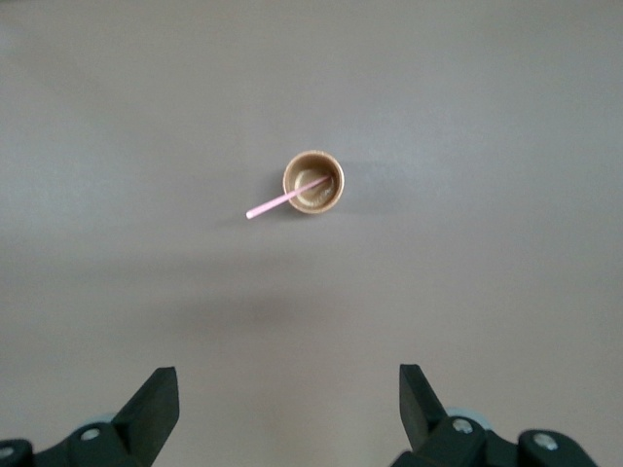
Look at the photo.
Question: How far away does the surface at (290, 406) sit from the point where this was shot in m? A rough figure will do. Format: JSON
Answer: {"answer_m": 0.65}

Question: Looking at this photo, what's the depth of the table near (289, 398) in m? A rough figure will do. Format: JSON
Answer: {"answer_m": 0.65}

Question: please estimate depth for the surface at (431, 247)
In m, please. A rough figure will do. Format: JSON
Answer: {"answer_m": 0.61}

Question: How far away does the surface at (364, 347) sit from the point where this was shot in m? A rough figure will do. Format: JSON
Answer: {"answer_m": 0.63}

